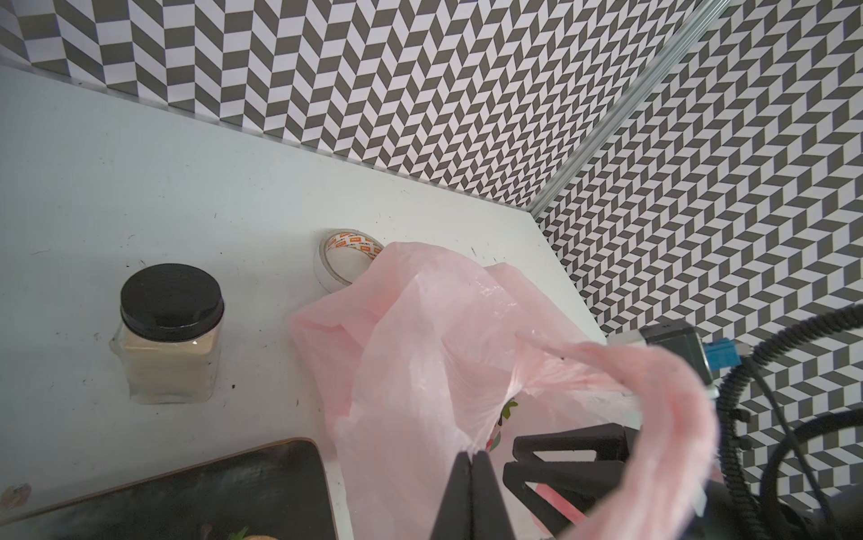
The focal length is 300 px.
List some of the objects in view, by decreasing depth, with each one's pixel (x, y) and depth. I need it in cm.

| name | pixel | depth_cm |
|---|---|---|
| tape roll | [329, 277] | 34.5 |
| black tray | [278, 490] | 22.1 |
| glass jar | [166, 341] | 16.9 |

